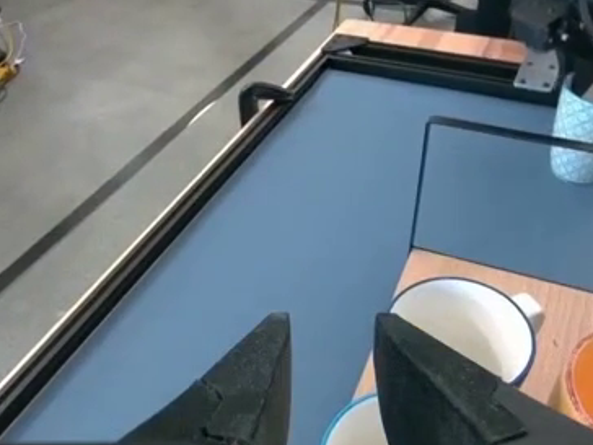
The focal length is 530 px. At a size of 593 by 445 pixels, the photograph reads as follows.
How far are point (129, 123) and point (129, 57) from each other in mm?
697

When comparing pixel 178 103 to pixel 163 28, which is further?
pixel 163 28

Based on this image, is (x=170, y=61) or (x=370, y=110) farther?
(x=170, y=61)

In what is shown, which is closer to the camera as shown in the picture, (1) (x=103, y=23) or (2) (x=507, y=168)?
(2) (x=507, y=168)

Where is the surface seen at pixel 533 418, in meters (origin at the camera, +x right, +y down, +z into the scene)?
(0.029, 0.024, 0.063)

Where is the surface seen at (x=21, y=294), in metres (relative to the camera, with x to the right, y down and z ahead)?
(-0.907, 0.237, 1.707)

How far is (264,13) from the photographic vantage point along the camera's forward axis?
3344 millimetres

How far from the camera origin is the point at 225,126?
239.6cm

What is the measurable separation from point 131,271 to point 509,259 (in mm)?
385

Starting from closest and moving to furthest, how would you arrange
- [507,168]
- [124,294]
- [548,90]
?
[124,294] < [507,168] < [548,90]

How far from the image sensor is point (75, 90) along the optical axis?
8.974 ft

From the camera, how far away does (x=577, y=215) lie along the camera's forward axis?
1.874ft

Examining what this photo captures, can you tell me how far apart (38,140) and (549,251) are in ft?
7.874

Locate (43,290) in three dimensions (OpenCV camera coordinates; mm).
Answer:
(-839, 226, 1713)

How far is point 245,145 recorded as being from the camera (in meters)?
0.695

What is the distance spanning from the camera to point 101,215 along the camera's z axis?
1.985m

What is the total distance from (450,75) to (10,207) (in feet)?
6.112

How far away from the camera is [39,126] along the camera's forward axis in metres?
2.495

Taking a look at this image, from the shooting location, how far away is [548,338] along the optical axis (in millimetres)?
415

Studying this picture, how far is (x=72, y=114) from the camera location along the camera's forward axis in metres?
2.555

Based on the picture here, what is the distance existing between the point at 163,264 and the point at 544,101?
554 mm

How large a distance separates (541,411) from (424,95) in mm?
748

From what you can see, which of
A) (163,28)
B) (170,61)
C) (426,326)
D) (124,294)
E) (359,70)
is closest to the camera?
(426,326)
